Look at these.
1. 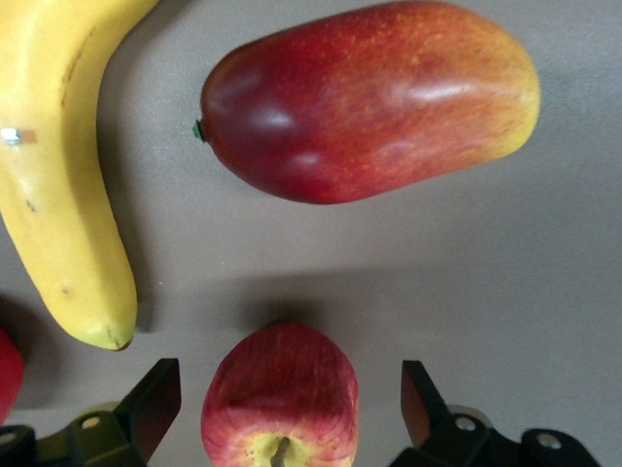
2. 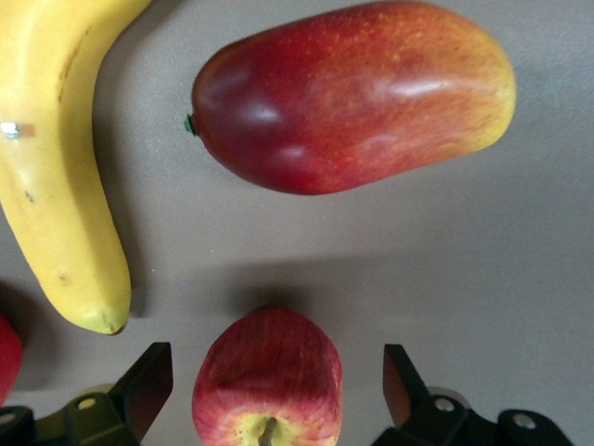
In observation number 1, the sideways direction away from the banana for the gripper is right.
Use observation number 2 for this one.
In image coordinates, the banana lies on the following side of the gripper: left.
